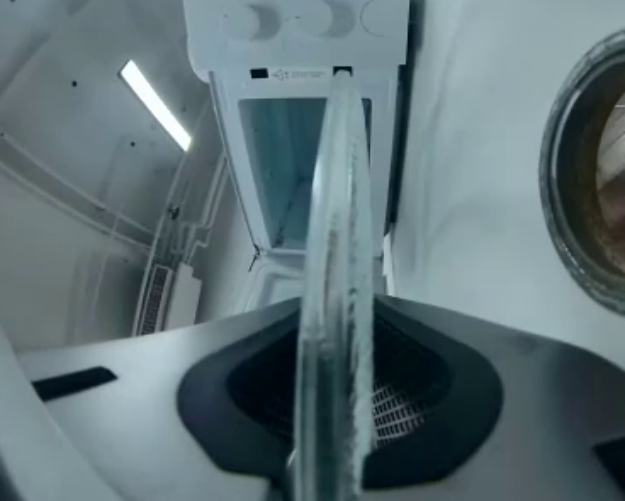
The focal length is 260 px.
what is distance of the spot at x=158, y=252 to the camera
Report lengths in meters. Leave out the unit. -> 2.85
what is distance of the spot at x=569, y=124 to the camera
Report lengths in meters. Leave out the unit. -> 0.04
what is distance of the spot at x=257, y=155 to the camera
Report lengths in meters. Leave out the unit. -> 0.36
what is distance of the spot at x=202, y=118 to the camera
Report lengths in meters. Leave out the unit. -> 3.11
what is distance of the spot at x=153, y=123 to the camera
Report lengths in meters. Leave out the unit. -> 2.76
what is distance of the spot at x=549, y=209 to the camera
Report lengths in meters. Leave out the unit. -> 0.06
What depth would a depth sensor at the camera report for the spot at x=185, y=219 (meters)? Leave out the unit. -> 3.17
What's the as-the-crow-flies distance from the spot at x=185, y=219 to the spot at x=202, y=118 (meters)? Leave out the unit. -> 1.40
